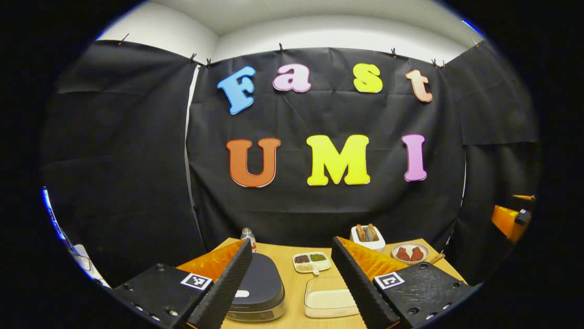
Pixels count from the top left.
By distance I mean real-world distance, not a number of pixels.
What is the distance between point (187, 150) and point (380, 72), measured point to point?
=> About 134.0 cm
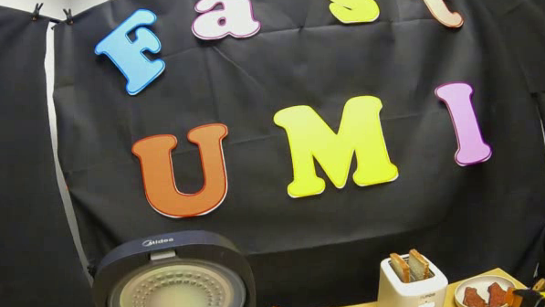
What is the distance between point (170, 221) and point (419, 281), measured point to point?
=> About 71.4 cm
